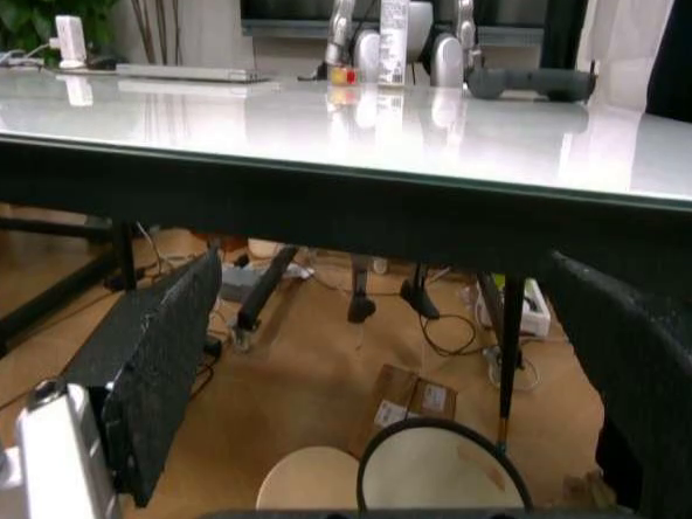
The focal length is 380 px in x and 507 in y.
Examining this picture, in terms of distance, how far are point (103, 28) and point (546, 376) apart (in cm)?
309.3

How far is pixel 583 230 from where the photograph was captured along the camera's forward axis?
0.20 metres

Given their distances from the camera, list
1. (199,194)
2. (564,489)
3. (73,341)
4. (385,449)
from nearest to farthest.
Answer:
(199,194), (385,449), (564,489), (73,341)

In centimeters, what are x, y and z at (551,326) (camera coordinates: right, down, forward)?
(94.4, 23.1, 173.4)

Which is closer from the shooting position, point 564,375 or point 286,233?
point 286,233

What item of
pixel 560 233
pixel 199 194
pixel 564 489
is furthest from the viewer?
pixel 564 489

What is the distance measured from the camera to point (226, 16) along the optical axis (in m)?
2.68

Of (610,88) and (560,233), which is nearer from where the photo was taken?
(560,233)

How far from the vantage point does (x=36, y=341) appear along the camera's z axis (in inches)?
57.07

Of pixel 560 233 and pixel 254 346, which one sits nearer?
pixel 560 233

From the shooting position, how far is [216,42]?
9.008 ft

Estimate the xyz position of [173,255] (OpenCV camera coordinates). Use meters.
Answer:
(-0.982, -0.018, 2.143)

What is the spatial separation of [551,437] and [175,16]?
2.93m

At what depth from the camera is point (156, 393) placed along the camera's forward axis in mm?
81

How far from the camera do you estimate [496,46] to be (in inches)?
89.85

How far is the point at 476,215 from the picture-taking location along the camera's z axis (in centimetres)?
20.9

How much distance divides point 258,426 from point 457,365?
788mm

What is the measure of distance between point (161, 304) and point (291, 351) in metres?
1.47

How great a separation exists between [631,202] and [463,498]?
1.634ft

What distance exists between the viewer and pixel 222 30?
2.71m

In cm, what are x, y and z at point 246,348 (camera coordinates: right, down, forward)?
(-39.0, 26.2, 147.9)

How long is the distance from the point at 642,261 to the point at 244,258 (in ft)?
6.32

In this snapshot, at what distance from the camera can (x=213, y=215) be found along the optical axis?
253mm
